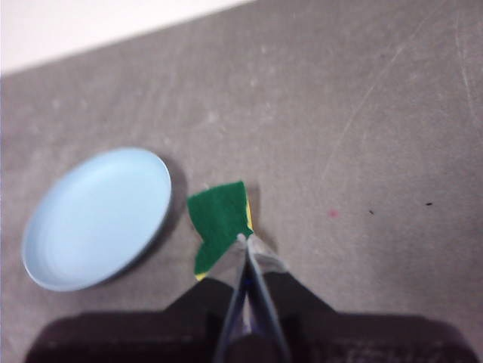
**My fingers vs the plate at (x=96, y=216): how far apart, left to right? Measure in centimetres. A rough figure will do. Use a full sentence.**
The off-center distance of the plate at (x=96, y=216) from the gripper centerline is 19 centimetres left.

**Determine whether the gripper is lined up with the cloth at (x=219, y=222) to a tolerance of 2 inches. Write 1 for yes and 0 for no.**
0

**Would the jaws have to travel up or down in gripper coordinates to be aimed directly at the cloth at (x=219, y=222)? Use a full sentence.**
For pointing at the cloth at (x=219, y=222), the required vertical shift in the end effector's frame is down.

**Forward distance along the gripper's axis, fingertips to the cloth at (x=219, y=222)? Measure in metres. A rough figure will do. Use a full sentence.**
Along the gripper's pointing direction, the cloth at (x=219, y=222) lies ahead of the fingertips by 0.19 metres.

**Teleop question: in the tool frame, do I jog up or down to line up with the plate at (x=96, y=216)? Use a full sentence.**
To aim directly at the plate at (x=96, y=216), the end effector must shift, in its own frame, down.

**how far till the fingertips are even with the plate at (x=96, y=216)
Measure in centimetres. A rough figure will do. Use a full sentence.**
In the gripper's forward direction, the gap from the tips to the plate at (x=96, y=216) measures 28 centimetres.

